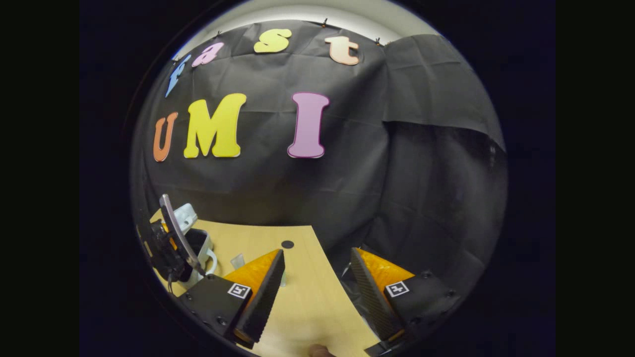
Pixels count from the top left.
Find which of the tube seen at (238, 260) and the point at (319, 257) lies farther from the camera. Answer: point at (319, 257)
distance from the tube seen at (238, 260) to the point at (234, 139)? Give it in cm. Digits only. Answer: 51.9
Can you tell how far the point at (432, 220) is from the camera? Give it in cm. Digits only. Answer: 56.7
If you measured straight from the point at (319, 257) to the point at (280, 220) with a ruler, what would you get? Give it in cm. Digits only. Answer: 29.0
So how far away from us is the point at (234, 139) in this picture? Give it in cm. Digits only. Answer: 56.6
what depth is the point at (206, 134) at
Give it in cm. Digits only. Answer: 53.0
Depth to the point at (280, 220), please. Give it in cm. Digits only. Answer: 72.6
